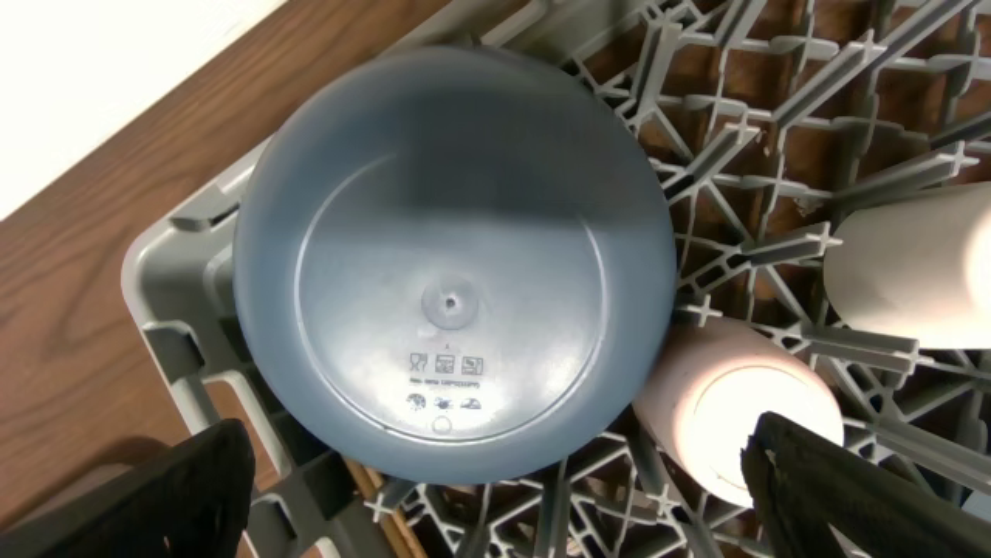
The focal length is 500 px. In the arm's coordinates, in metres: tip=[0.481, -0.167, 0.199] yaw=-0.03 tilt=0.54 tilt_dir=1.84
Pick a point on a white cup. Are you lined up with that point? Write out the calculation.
White cup: at (728, 377)
Going straight down, the gripper lands at: (539, 387)
Error right in the picture ≈ 0.068 m
Error up in the picture ≈ 0.006 m
Picture right, in the arm's axes = (cos(yaw), sin(yaw)) = (cos(-0.03), sin(-0.03)) = (1.000, -0.030)
Picture up, in the arm's axes = (-sin(yaw), cos(yaw)) = (0.030, 1.000)
Move = error right * picture right + error up * picture up = 0.068 * (1.000, -0.030) + 0.006 * (0.030, 1.000) = (0.068, 0.004) m
Target = tip + move = (0.481, -0.167) + (0.068, 0.004) = (0.549, -0.163) m
Distance to move = sqrt(0.068^2 + 0.004^2) = 0.068 m
Lined up (within 0.02 m)? 0.068 >= 0.02, so no
